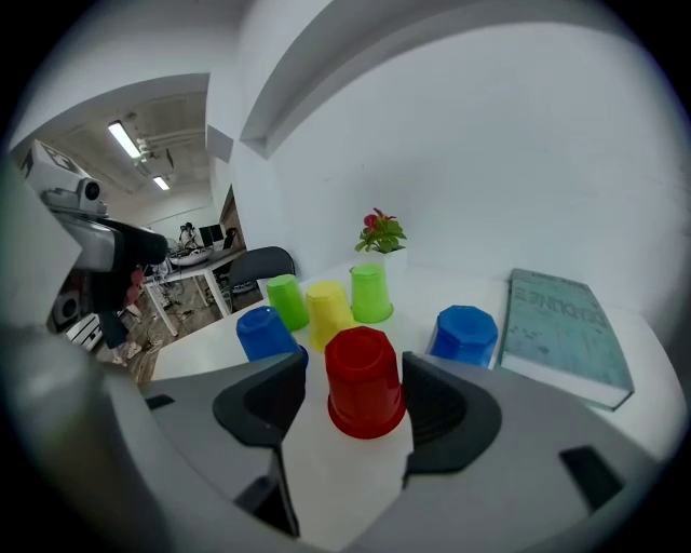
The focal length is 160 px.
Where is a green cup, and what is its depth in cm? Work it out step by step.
Location: (373, 306)
Opposite edges: (353, 293), (388, 292)
Size in the image = sqrt((388 - 353)^2 + (293 - 292)^2) = 35 px
Actual size: about 5.3 cm
Depth = focal length * actual size / size in the image = 160 * 5.3 / 35 = 24.2 cm
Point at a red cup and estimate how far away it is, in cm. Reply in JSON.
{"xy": [363, 412], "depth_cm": 8.8}
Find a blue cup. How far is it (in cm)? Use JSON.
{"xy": [464, 337], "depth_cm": 9.6}
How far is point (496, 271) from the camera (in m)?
0.28
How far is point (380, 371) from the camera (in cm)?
8.0
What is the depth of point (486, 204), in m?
0.26
